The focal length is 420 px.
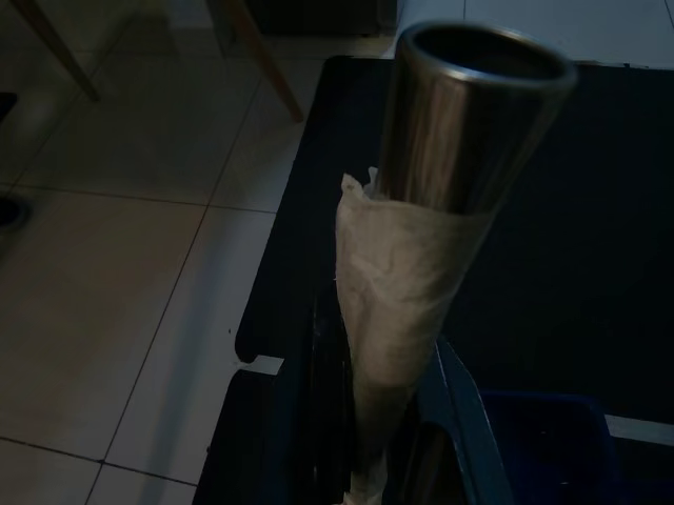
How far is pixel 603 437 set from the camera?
494 mm

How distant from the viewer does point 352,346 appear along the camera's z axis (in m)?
0.06

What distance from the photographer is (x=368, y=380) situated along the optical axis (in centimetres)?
6.3

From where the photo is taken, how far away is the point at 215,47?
102.9 centimetres

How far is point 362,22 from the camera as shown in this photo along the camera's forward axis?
39.54 inches

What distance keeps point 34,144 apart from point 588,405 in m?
1.20

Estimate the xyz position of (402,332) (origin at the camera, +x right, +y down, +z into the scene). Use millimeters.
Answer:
(8, 10, 57)

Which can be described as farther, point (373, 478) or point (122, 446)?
point (122, 446)

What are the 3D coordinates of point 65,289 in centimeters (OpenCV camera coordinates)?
(-52.8, 6.4, 81.3)

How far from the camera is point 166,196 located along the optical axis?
0.87 meters

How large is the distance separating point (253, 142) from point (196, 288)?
336mm

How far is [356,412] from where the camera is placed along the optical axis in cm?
6.8

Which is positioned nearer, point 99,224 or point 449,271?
point 449,271

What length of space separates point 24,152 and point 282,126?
0.61 m

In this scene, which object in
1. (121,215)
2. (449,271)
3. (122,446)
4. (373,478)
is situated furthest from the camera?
(121,215)

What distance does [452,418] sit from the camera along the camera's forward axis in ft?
0.21

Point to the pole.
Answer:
(462, 127)

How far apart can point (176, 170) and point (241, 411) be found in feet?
1.71
